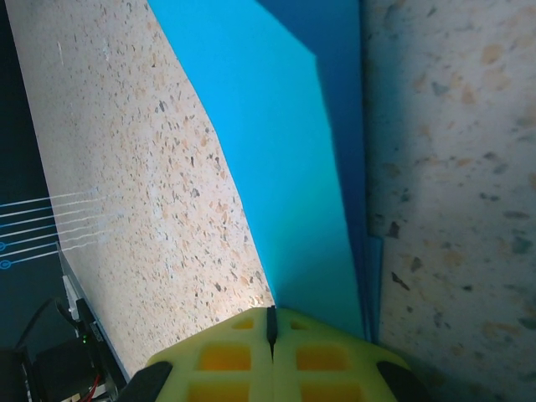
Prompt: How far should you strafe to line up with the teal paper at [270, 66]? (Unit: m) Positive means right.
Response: -0.001

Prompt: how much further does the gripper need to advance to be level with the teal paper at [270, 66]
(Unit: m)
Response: 0.008

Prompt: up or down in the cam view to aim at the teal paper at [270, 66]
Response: up

